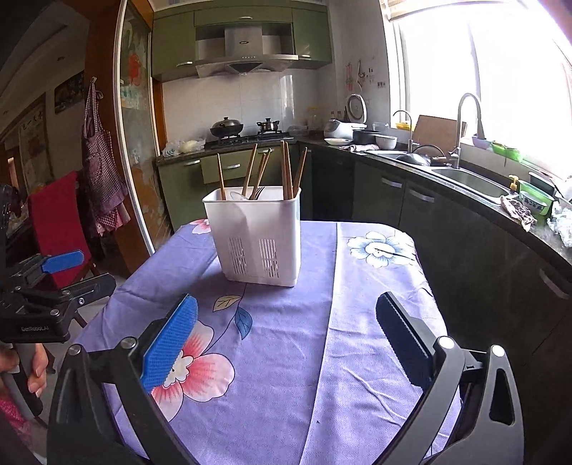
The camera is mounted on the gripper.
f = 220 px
<question>Give me the depth of the point at (333, 124). Round it. Don't use digits.</question>
<answer>one hundred fifty-two centimetres</answer>
<question>Which is at a greater distance from the camera, the point at (161, 203) or the point at (345, 341)?</question>
<answer>the point at (161, 203)</answer>
<question>Report the depth value at the point at (334, 187). Round it. Don't use digits.</question>
<answer>one hundred forty-five centimetres</answer>
